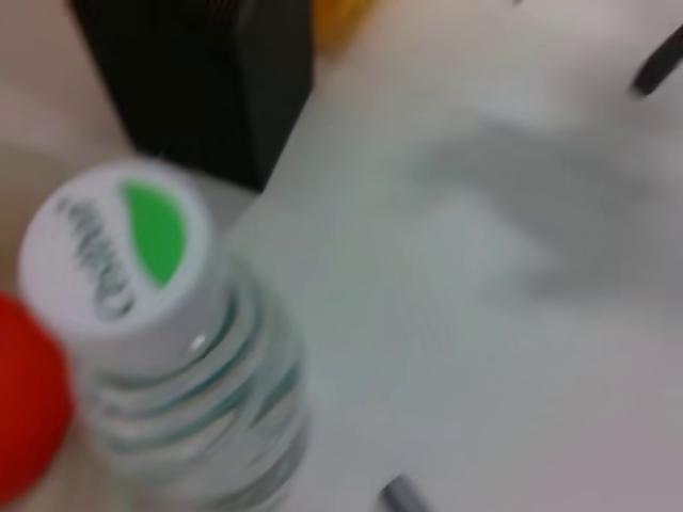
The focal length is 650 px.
Seen from the camera, the point at (249, 249) lies at a depth of 30.8 cm.
From the lens, the point at (294, 489) is about 26.4 cm away.
The estimated depth of the point at (211, 59) from the camera is 23.8 cm.
Looking through the camera, the point at (594, 485) is about 26.6 cm away.
In this image, the depth of the point at (381, 294) is roughly 29.9 cm.
The point at (612, 415) has a depth from the camera of 27.8 cm.
The point at (381, 416) has a depth from the camera of 27.6 cm.
